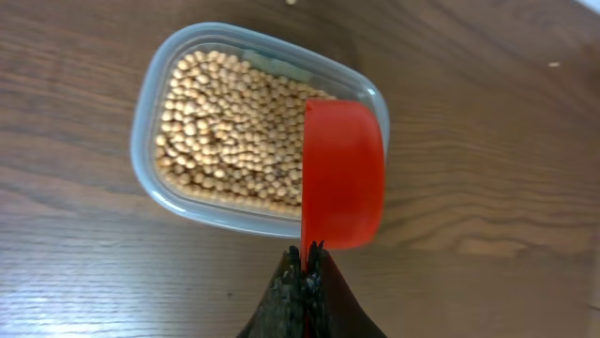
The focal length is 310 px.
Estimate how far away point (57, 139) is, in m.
0.21
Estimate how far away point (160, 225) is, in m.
0.23
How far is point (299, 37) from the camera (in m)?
0.27
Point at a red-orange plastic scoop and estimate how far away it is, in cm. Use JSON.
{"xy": [342, 162], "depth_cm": 10.7}
